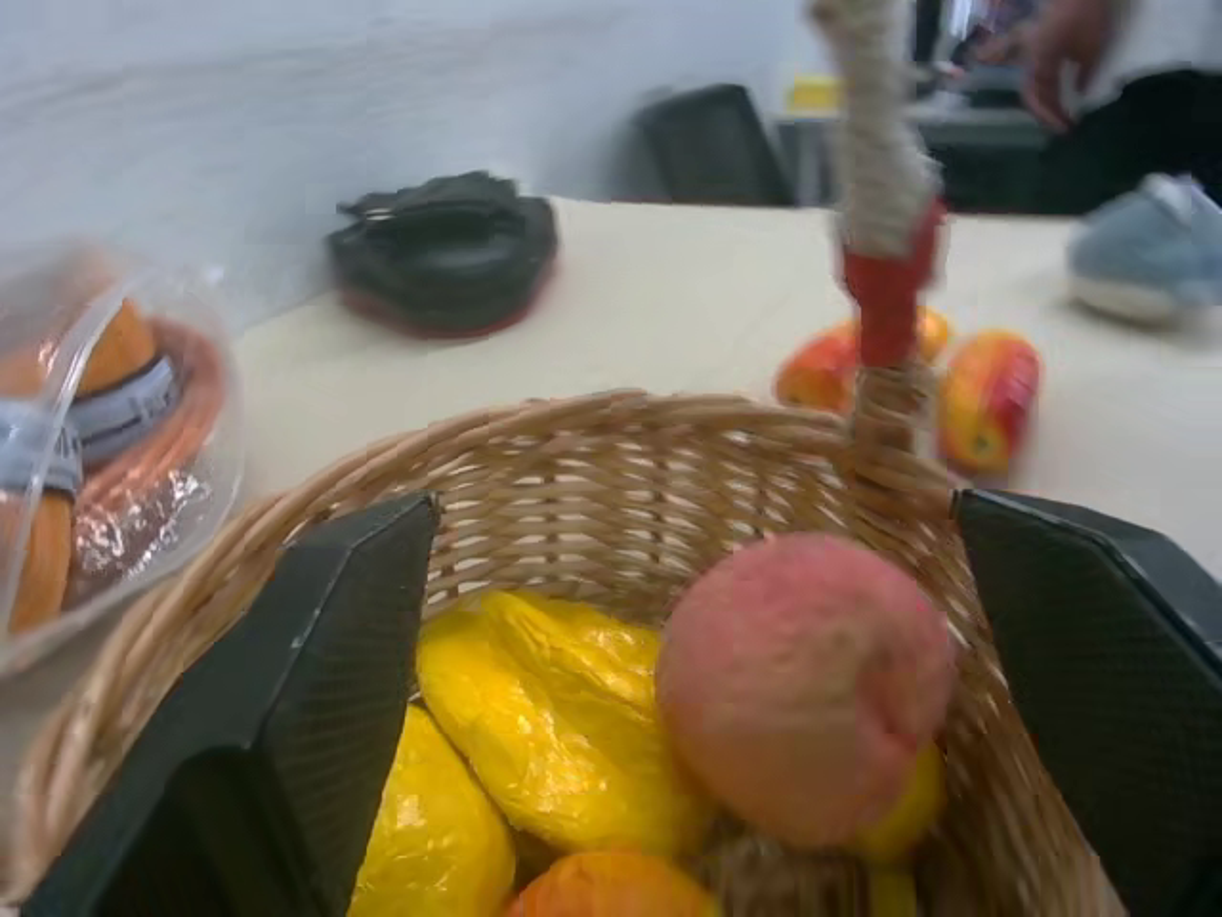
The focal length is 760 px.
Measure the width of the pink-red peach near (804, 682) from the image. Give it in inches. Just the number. 2.4
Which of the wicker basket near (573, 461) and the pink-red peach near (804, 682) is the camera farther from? wicker basket
